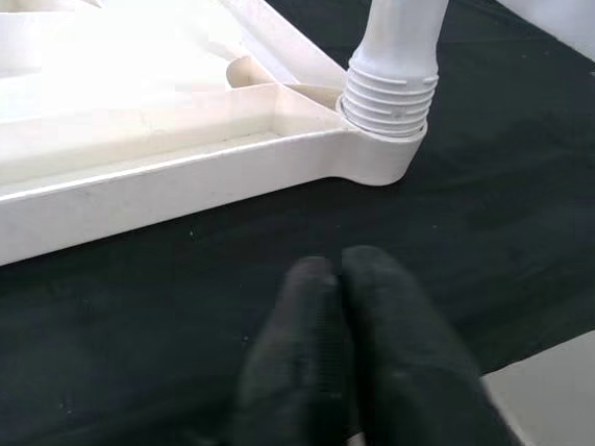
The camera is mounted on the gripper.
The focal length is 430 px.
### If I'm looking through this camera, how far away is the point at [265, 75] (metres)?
0.280 m

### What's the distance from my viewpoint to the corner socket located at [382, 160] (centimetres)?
25.0 cm

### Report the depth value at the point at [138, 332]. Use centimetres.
18.0 cm

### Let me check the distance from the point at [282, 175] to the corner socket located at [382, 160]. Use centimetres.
6.1 cm

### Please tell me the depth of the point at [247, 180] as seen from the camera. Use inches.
9.0 in

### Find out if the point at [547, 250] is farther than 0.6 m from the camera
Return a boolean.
false

